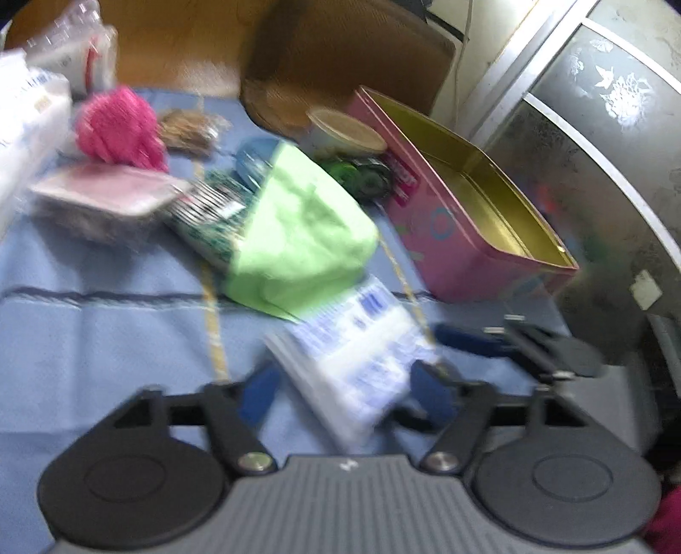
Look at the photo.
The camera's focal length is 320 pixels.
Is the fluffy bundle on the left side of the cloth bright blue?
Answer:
No, the fluffy bundle on the left is bright pink, not blue.
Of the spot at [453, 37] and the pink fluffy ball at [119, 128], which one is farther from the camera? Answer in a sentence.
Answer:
The spot at [453, 37], it's more distant.
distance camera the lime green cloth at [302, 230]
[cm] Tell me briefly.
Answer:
Around 19.1 cm.
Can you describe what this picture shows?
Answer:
A dark gripper reaches over a cloth-covered surface towards a white packet, with a light green cloth, an open box and various small packages around it.
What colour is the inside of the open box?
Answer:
The inside of the open box is a yellowish gold.
